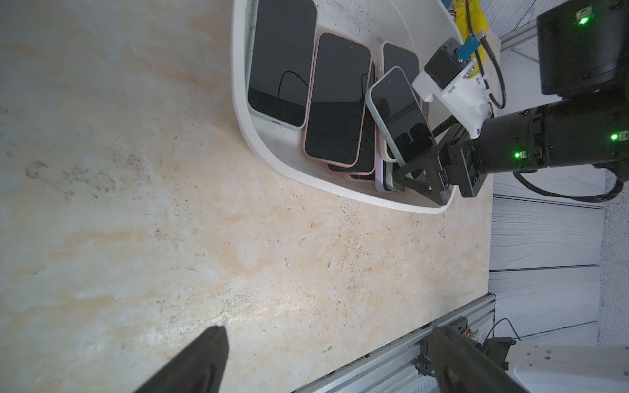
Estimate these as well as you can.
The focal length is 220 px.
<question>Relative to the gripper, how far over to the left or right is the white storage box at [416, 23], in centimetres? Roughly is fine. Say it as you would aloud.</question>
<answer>right fifteen centimetres</answer>
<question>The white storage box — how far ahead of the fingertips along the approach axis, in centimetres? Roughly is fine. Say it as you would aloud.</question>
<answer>thirty-seven centimetres</answer>
